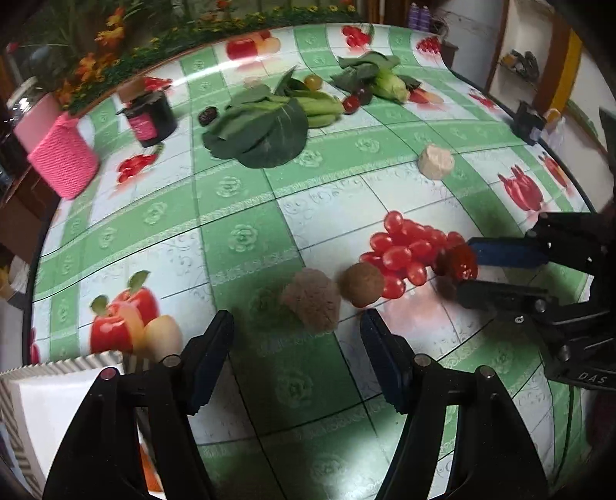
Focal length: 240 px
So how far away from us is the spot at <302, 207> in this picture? It's 16.3 centimeters away.
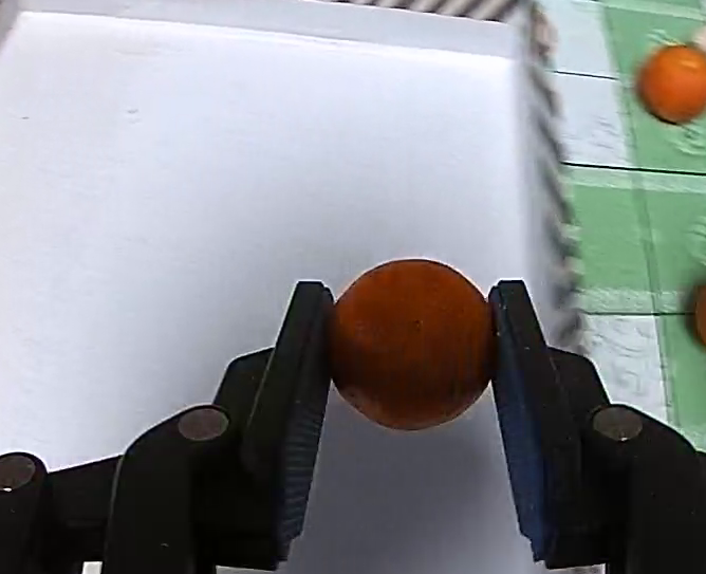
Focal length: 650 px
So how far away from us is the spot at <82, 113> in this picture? It's 22.9 centimeters away.
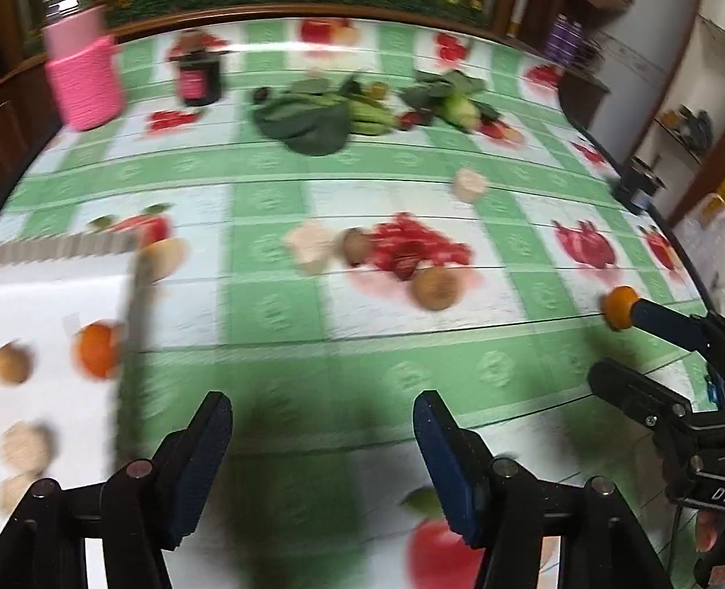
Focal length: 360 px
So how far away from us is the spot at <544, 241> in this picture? It's 28.6 centimeters away.
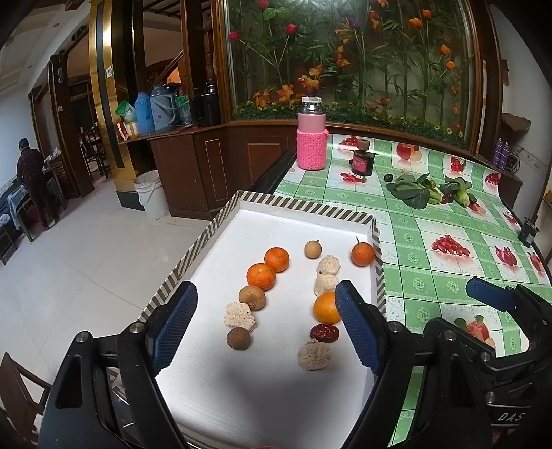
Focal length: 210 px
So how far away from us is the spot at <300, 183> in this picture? It's 47.5 centimeters away.
